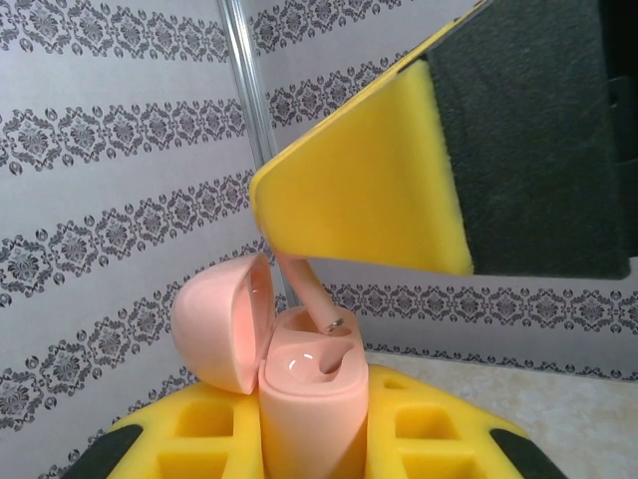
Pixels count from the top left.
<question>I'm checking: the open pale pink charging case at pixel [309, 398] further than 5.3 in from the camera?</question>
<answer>no</answer>
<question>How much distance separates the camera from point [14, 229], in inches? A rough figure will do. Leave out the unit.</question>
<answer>17</answer>
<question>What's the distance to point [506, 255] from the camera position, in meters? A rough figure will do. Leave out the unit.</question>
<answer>0.07</answer>
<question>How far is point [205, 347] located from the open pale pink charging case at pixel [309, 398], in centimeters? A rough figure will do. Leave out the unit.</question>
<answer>2</answer>
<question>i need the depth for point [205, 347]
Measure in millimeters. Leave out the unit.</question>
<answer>67</answer>
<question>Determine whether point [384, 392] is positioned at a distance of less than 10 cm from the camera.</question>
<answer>yes</answer>
